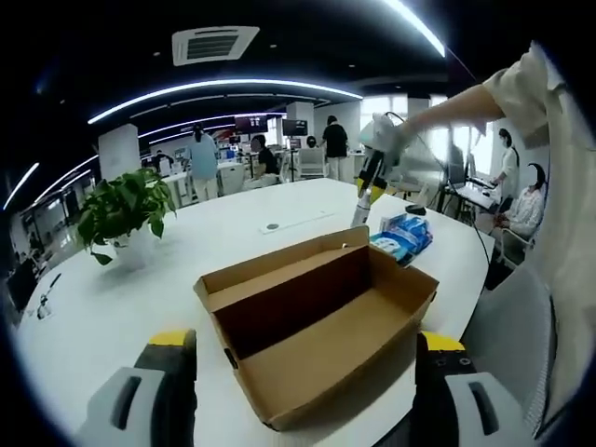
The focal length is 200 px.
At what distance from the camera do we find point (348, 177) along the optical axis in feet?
13.01

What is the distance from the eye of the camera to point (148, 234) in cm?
45.8

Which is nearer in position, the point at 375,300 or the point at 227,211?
the point at 375,300

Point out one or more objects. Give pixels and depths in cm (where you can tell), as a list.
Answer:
- cardboard shoe box (317, 331): 29.2 cm
- potted plant (123, 216)

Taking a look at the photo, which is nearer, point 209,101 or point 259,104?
point 209,101

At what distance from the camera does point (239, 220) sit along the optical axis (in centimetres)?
71.4

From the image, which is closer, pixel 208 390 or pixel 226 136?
pixel 208 390

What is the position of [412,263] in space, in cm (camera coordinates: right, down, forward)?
(26.5, 5.1, 44.7)

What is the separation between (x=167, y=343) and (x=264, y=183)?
8.842 feet

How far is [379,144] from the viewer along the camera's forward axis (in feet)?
1.09

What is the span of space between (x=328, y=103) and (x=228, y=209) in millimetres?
6073

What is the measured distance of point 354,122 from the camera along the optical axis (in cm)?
469.2

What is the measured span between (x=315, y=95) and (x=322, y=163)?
306.2 centimetres

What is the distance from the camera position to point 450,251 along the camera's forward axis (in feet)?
1.58

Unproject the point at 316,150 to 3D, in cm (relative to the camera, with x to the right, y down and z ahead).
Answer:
(14.8, -159.1, 311.0)

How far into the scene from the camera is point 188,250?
0.53m

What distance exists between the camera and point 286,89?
155.05 inches

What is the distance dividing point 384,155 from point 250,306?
395 millimetres
